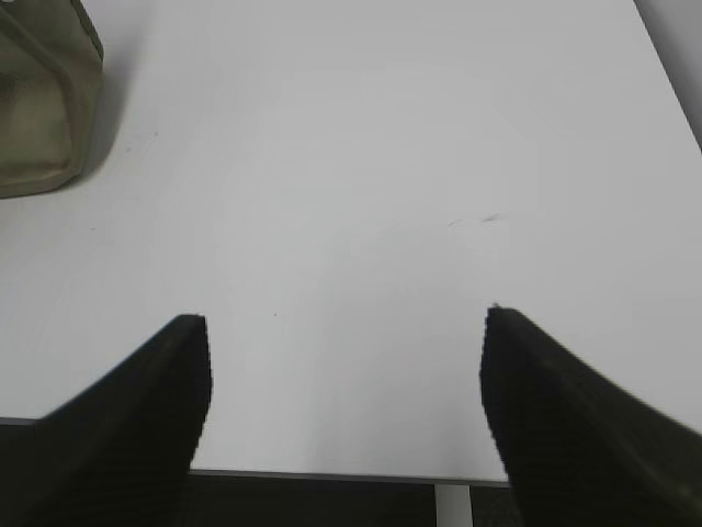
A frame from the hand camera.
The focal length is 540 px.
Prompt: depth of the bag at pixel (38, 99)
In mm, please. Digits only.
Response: 364

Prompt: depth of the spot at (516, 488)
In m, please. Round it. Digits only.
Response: 0.10

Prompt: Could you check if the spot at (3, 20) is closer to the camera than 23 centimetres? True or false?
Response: false

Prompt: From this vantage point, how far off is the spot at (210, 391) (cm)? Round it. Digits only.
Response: 12

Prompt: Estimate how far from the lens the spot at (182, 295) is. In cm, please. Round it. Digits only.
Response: 35

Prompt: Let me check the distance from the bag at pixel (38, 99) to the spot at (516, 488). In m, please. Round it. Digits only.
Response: 0.38

